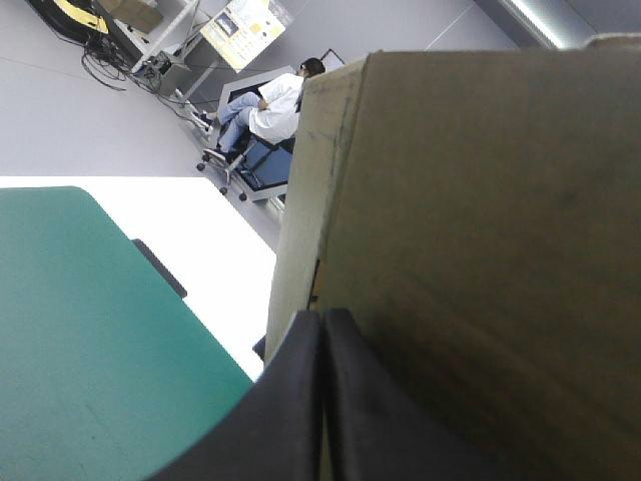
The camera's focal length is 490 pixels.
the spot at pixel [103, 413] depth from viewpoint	0.598 m.
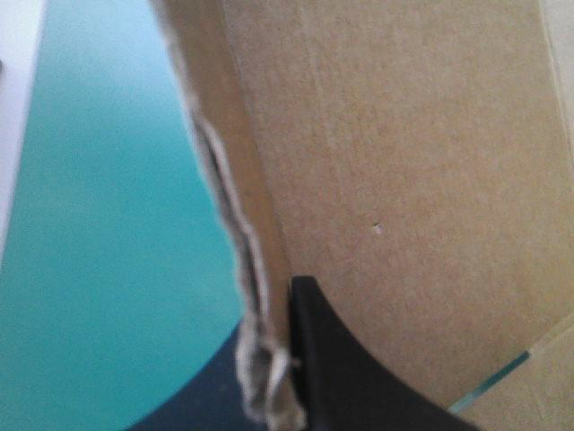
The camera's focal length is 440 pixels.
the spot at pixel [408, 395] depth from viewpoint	0.066 m.
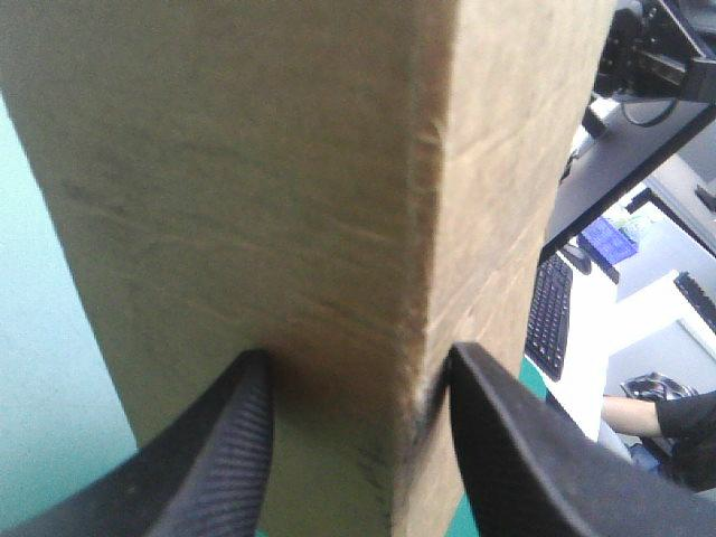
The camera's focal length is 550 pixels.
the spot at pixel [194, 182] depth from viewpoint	0.104 m.
